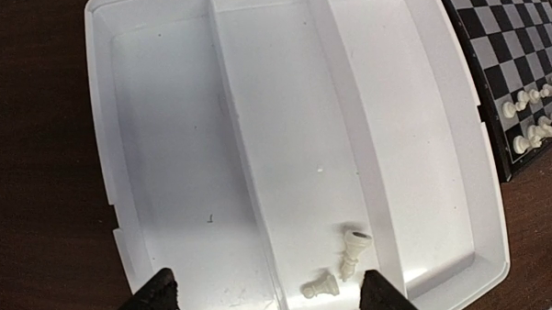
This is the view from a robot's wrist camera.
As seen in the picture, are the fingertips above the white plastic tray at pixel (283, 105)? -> no
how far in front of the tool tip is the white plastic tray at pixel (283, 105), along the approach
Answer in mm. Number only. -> 141
